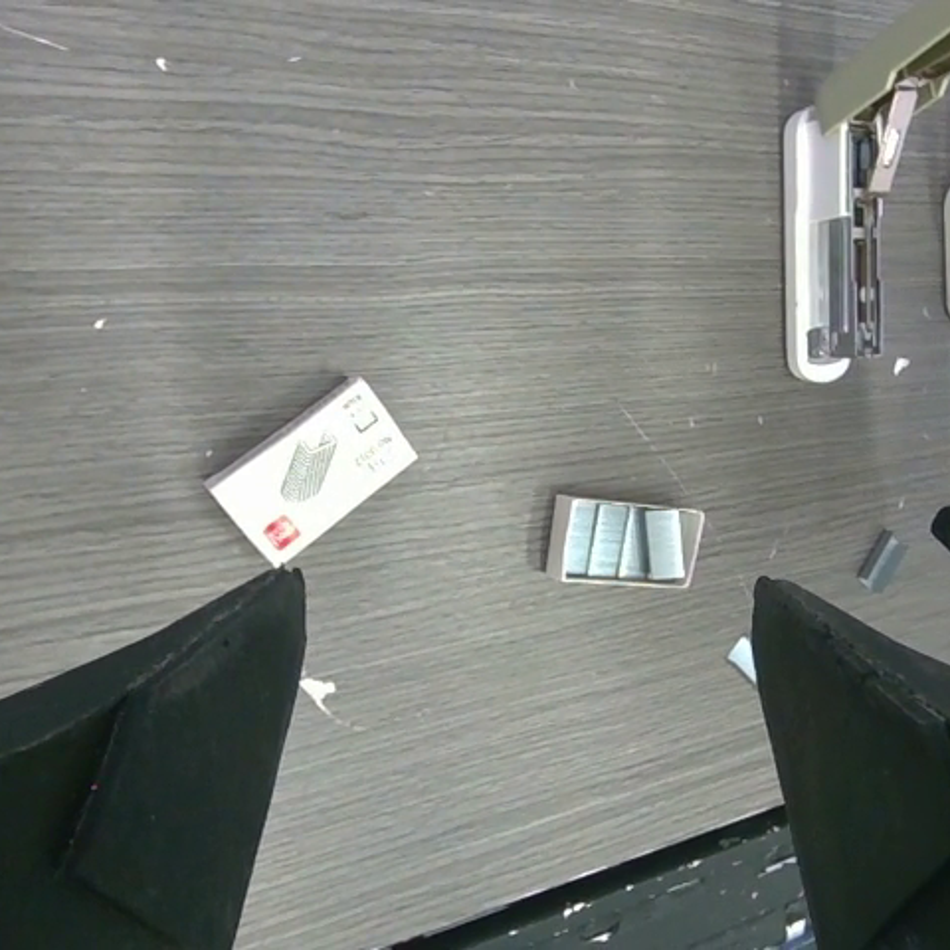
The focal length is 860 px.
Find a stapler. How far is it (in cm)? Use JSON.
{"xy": [846, 133], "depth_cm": 30.8}
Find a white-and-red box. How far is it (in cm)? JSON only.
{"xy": [339, 454], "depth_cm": 25.0}
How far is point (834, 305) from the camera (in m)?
0.330
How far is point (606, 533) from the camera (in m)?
0.309
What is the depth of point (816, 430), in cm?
35.9
